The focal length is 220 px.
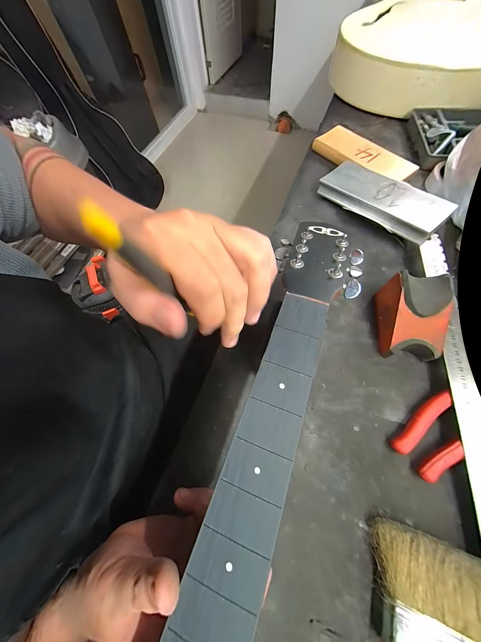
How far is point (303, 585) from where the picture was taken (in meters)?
0.212

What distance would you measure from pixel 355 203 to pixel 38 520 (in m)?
0.534

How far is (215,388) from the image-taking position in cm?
29.5

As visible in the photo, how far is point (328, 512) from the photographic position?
0.235 m

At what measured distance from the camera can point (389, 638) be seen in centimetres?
18.5

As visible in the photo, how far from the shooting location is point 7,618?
0.509ft

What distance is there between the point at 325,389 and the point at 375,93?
2.190 ft

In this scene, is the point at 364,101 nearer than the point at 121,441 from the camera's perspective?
No

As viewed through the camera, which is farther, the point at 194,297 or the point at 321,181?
the point at 321,181

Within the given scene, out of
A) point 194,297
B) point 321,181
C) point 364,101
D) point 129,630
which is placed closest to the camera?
point 194,297

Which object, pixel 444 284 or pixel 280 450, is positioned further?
pixel 444 284

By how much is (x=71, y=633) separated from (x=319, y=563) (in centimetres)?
21.9

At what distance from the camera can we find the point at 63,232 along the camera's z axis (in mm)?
279

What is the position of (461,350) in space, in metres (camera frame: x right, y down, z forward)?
(0.272, 0.036, 0.268)

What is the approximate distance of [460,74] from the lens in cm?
42.2

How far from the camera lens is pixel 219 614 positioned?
12.6cm

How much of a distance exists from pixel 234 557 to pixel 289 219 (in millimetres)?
443

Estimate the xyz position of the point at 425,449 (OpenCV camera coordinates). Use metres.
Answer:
(0.215, 0.150, 0.254)

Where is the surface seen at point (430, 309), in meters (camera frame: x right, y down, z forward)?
(0.228, -0.014, 0.262)

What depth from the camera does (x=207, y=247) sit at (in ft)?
0.450

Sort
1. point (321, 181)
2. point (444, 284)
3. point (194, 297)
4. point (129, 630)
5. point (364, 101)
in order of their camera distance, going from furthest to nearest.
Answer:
point (364, 101) > point (321, 181) > point (444, 284) > point (129, 630) > point (194, 297)

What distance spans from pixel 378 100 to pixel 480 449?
69.6 centimetres
